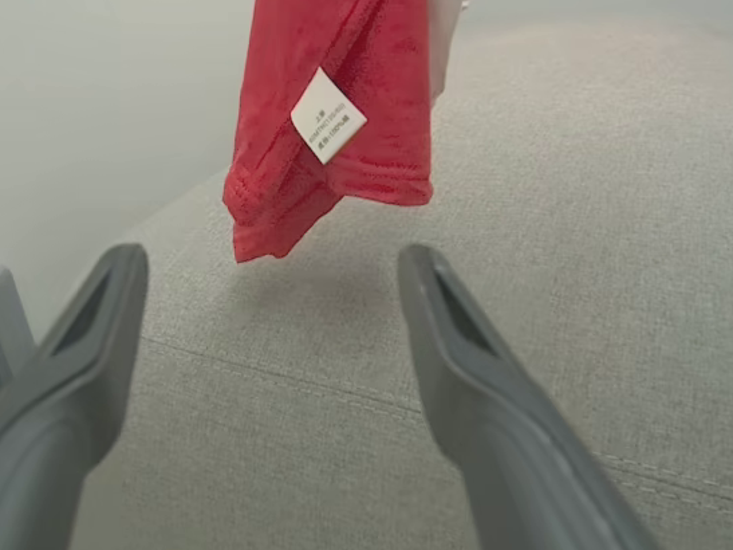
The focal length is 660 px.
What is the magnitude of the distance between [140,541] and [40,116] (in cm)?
48.8

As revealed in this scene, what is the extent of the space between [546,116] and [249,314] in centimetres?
31.8

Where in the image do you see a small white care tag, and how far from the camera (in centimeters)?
(327, 113), 25.5 centimeters

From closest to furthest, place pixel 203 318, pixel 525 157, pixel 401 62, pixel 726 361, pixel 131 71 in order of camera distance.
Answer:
pixel 401 62
pixel 726 361
pixel 203 318
pixel 525 157
pixel 131 71

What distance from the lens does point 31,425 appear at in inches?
2.95

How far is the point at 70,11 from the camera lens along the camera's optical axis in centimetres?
68.8

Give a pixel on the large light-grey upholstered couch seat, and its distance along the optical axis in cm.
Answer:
(706, 317), 32.2 cm

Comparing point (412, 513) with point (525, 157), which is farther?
point (525, 157)

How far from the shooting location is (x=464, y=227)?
39.7 centimetres

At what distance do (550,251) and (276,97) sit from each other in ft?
0.599

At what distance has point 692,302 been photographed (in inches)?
12.96

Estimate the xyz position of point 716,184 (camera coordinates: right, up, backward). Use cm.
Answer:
(21.3, 5.7, -42.2)

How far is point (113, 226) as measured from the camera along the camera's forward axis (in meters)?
0.825

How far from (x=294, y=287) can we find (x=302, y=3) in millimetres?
172

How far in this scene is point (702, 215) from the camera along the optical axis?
39.2cm

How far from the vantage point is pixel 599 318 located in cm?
32.5

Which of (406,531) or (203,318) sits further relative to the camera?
(203,318)

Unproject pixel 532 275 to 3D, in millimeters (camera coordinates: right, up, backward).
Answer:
(85, 1, -355)

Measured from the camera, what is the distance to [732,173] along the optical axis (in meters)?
0.434
